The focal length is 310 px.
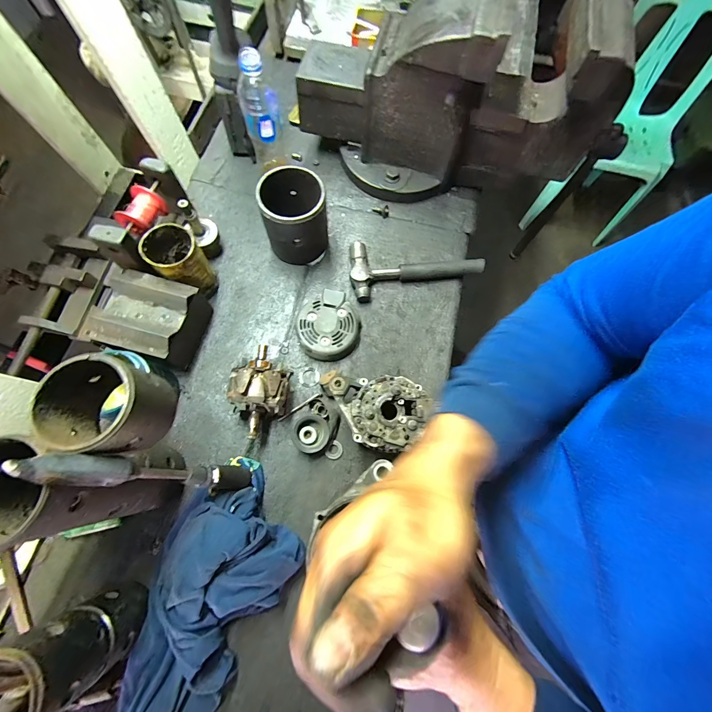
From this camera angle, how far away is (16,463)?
22.8 cm

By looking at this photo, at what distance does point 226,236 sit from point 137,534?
0.514m

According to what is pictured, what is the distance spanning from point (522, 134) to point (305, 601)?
69.6cm

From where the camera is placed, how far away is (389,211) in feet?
2.034

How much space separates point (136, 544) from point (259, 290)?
429mm

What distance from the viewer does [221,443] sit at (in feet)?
1.592

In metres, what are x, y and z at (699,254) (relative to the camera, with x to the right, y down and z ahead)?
(0.197, -0.058, 0.177)

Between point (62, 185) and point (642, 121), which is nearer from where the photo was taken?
point (642, 121)

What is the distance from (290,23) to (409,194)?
555mm

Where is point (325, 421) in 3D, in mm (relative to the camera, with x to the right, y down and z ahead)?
(-48, 102, 488)

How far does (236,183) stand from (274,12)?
39.3cm

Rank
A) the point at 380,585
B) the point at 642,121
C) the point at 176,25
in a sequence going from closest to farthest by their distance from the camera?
the point at 380,585, the point at 176,25, the point at 642,121

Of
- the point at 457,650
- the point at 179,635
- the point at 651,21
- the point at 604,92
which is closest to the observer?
the point at 457,650

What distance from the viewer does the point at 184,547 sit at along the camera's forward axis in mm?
380

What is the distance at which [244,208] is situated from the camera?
62.6 cm

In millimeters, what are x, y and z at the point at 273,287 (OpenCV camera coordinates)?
(-152, -127, 569)

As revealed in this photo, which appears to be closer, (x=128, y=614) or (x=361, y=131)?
(x=128, y=614)

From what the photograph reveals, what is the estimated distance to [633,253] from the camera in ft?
0.763

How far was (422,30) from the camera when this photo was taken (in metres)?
0.426

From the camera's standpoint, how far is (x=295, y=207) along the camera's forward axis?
57.8cm

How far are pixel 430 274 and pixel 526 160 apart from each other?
10.66 inches

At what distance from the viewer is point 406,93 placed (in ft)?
1.594
